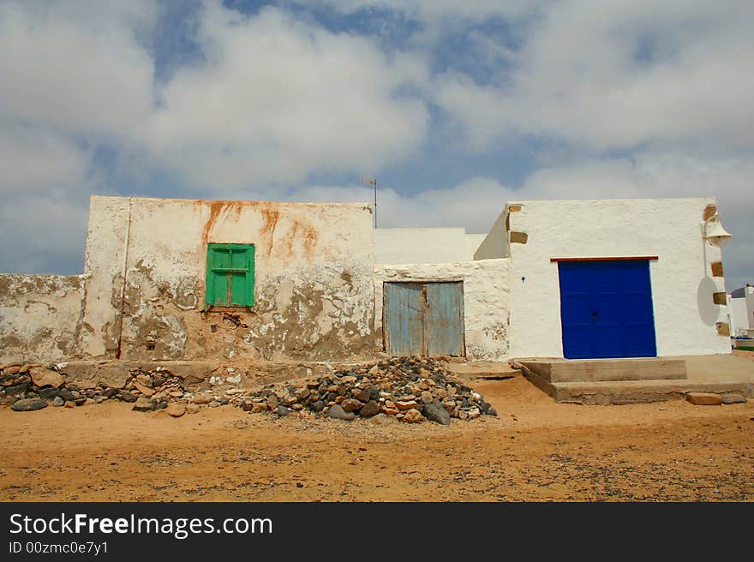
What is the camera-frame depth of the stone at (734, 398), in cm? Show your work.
Edge pixels: (721, 400), (745, 397)
Physical size parallel to the image plane ≈ 35.3 cm
Size in the image = √((745 − 721)² + (400 − 397)²) = 24 px
Focal length ≈ 530 px
Distance from the camera = focal length × physical size ÷ size in the image = 530 × 35.3 ÷ 24 = 779.5 cm
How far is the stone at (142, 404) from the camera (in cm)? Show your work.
Edge pixels: (132, 407), (153, 407)
Physical size parallel to the image plane ≈ 32.2 cm
Size in the image = 153 − 132 = 21 px
Distance from the camera = focal length × physical size ÷ size in the image = 530 × 32.2 ÷ 21 = 812.7 cm
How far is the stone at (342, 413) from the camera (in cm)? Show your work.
Edge pixels: (327, 411), (355, 415)
Physical size parallel to the image plane ≈ 39.0 cm
Size in the image = √((355 − 327)² + (415 − 411)²) = 28 px
Distance from the camera = focal length × physical size ÷ size in the image = 530 × 39.0 ÷ 28 = 738.2 cm
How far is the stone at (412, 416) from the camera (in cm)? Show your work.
Edge pixels: (401, 418), (424, 418)
Physical size parallel to the image plane ≈ 31.2 cm
Size in the image = 424 − 401 = 23 px
Distance from the camera = focal length × physical size ÷ size in the image = 530 × 31.2 ÷ 23 = 719.0 cm
